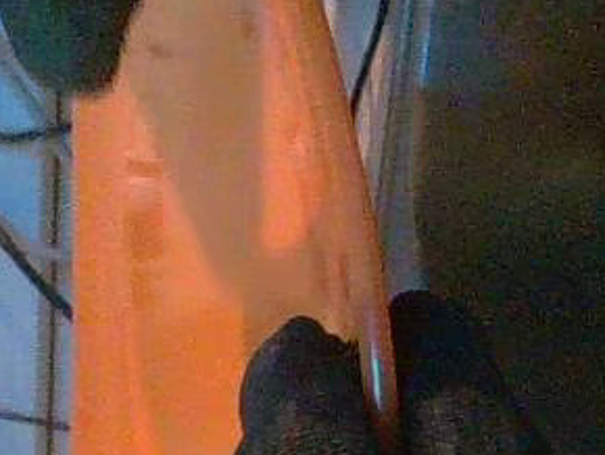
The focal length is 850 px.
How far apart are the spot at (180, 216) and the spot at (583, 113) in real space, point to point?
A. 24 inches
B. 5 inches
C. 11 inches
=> C. 11 inches
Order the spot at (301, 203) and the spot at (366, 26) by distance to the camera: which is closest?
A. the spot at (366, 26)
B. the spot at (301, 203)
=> B. the spot at (301, 203)
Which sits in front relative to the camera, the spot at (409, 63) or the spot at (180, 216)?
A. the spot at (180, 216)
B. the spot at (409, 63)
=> A. the spot at (180, 216)
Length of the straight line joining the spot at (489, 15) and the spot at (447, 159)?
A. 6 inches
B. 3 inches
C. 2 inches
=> B. 3 inches
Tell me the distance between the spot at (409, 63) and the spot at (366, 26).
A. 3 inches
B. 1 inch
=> A. 3 inches
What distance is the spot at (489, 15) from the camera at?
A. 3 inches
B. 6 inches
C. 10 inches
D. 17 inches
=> D. 17 inches
